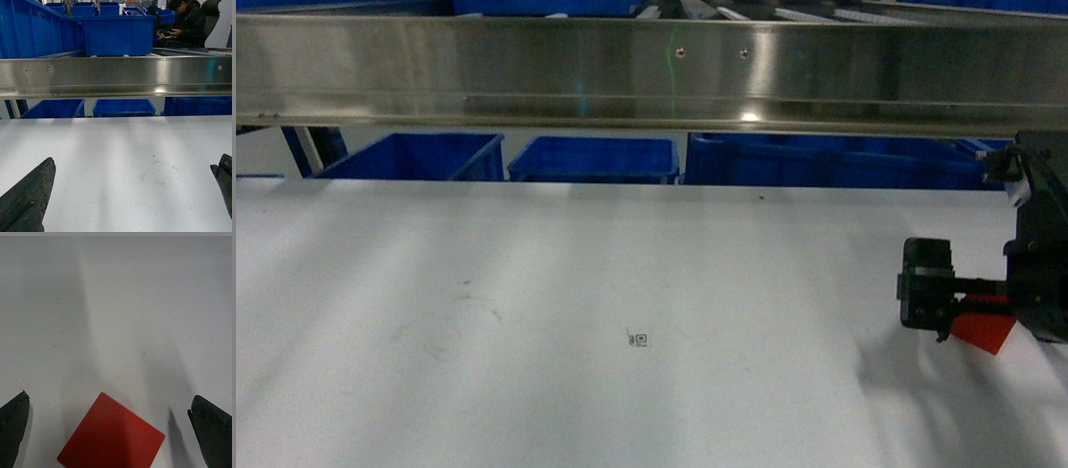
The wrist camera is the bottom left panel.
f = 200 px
Operator: What distance lies between the magnetic block at (111, 438) and the tips of the gripper?
Robot: around 2 cm
